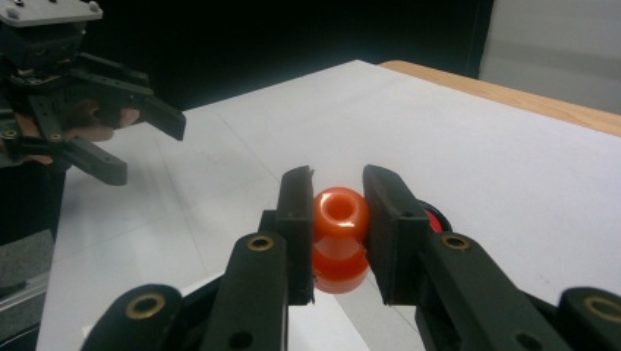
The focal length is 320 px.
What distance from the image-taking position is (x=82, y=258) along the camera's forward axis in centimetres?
25.9

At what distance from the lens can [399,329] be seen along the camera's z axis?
18.1 cm

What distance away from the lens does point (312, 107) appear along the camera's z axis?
0.450 m

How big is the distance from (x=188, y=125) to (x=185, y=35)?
0.276 meters

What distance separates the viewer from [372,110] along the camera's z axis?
0.422m

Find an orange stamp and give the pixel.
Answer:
(337,239)

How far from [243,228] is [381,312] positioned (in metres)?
0.129

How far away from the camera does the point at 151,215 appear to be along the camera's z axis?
29.5 cm

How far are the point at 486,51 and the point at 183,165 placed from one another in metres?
1.644

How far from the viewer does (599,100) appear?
125.5 cm

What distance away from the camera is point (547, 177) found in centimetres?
27.1

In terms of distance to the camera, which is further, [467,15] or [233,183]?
[467,15]

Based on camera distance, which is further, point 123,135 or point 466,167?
point 123,135

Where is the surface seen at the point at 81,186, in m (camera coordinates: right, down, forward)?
(-0.252, 0.013, 0.349)

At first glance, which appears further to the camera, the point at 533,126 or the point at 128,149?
the point at 128,149

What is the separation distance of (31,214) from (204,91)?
105.2cm

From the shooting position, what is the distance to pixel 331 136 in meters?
0.377

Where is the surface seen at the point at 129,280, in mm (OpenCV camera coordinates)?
(-134, 78, 234)
